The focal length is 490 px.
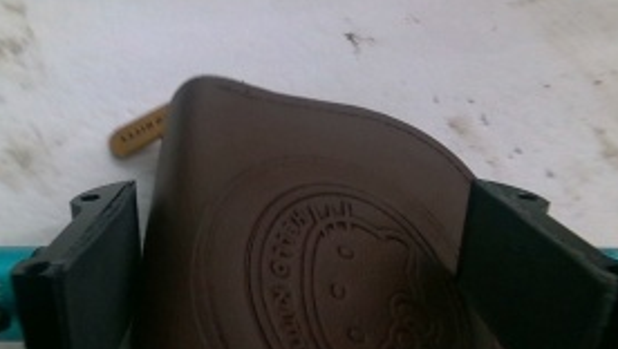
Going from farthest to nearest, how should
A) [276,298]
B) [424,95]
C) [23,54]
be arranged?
[424,95]
[23,54]
[276,298]

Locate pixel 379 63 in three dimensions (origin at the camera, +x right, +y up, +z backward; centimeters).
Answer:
(2.5, 4.1, -18.6)

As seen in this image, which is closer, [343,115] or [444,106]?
[343,115]

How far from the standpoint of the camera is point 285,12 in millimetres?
183

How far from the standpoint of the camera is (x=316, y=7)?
19.3 centimetres

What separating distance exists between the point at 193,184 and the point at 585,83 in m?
0.217

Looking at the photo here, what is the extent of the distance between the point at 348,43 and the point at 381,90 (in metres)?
0.024

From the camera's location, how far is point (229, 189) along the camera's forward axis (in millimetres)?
91

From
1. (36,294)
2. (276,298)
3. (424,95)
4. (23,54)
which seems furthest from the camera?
(424,95)

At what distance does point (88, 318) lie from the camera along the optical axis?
0.214 feet

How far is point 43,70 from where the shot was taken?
4.90 inches

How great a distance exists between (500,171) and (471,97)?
1.40 inches

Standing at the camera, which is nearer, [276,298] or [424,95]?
[276,298]

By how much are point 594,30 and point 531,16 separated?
46mm

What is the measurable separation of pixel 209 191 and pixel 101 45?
0.076 metres

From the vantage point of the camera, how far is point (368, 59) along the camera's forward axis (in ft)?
0.610

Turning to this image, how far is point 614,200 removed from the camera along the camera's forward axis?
19.2 cm

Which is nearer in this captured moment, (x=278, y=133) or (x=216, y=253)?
(x=216, y=253)

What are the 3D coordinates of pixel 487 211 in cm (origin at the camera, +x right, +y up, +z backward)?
(3.1, -0.7, -8.9)

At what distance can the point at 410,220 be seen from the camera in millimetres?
99

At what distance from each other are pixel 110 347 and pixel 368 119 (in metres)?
0.078

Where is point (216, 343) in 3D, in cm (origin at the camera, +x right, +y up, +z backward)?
(-1.5, -2.7, -7.5)

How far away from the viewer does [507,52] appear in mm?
230
